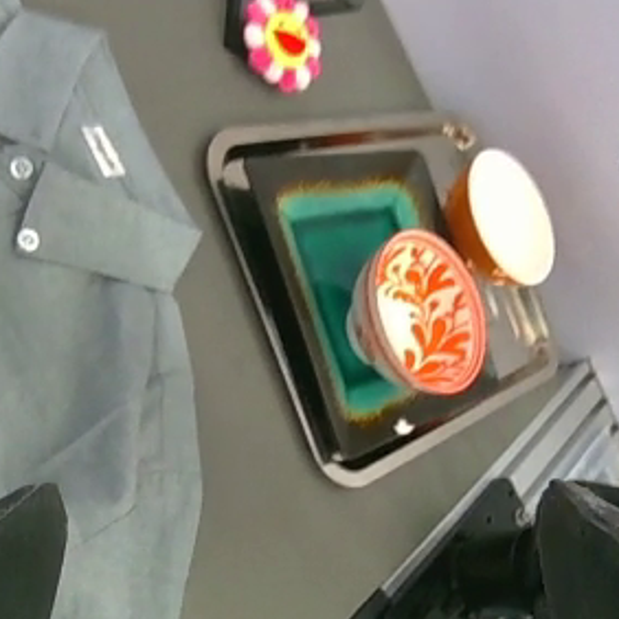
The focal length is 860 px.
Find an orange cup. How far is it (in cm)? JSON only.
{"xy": [503, 216], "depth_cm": 71.2}
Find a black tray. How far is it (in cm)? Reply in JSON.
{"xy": [235, 238], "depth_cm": 56.4}
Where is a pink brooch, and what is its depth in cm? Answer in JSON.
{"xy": [282, 34], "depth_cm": 61.7}
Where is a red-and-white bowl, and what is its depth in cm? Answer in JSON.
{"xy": [422, 304], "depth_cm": 63.2}
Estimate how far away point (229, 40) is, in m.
0.615
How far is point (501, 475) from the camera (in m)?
0.717
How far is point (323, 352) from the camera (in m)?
0.585
